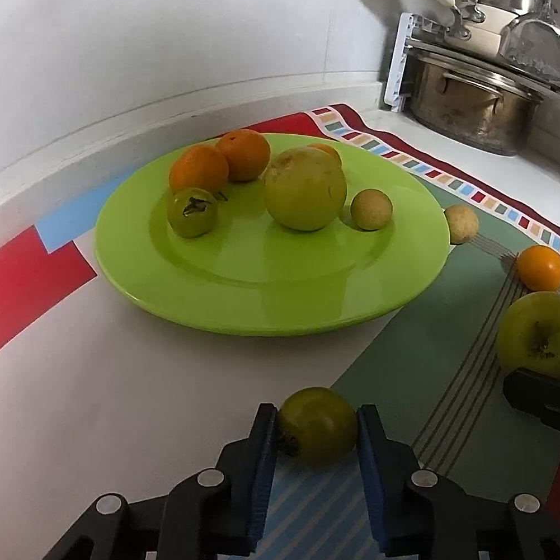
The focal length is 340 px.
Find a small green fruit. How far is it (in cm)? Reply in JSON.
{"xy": [315, 434], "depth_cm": 10.3}
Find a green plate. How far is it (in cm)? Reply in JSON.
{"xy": [264, 315], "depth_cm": 14.1}
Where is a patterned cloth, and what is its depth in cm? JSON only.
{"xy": [406, 351], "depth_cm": 15.7}
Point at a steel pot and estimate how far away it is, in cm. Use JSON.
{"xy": [472, 101], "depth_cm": 34.2}
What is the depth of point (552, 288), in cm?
18.7
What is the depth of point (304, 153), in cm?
17.2
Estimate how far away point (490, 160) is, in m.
0.373
